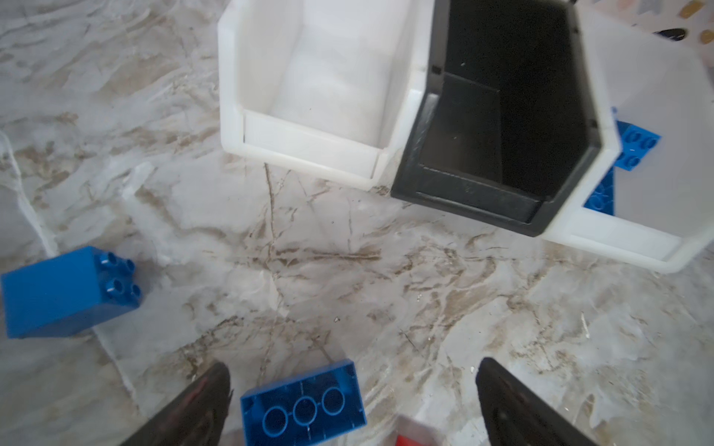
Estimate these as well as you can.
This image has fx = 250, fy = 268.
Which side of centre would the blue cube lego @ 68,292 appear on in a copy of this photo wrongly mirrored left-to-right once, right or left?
Right

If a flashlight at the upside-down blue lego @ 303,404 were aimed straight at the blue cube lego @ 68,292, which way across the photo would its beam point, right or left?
Left

